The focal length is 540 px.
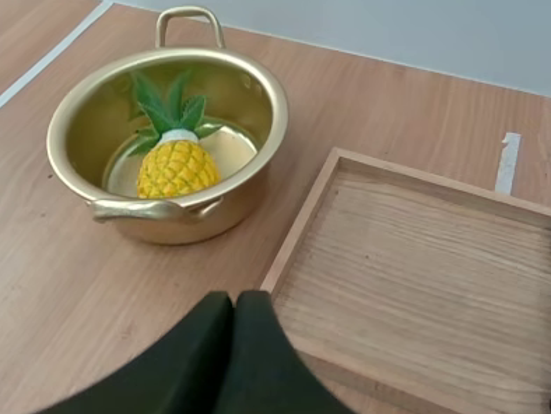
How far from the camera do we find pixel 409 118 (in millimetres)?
460

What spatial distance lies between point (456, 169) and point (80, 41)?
0.397 m

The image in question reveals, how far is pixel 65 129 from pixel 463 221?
285 mm

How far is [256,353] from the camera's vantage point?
0.288ft

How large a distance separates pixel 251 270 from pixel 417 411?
0.453 feet

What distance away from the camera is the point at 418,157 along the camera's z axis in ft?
1.416

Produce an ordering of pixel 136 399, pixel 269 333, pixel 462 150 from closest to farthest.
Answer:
pixel 136 399, pixel 269 333, pixel 462 150

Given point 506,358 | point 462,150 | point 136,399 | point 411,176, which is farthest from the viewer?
point 462,150

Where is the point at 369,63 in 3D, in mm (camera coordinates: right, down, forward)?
(91, -138, 509)

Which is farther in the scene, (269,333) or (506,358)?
(506,358)

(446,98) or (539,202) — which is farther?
(446,98)

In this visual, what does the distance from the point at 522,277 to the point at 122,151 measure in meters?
0.312

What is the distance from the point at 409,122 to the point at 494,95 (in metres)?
0.087

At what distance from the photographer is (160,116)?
40.5 centimetres

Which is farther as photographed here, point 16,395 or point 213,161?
point 213,161

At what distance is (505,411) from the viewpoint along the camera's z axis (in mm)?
301

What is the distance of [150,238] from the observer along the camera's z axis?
379 millimetres

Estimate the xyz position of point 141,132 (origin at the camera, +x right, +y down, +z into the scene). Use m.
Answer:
(-0.109, -0.061, 0.443)

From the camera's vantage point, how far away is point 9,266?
39.0 centimetres

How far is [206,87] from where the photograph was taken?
0.438 metres

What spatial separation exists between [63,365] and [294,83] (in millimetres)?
299

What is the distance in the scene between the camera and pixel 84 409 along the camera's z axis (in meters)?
0.066

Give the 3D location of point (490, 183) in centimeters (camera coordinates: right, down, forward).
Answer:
(16.6, -1.8, 41.1)
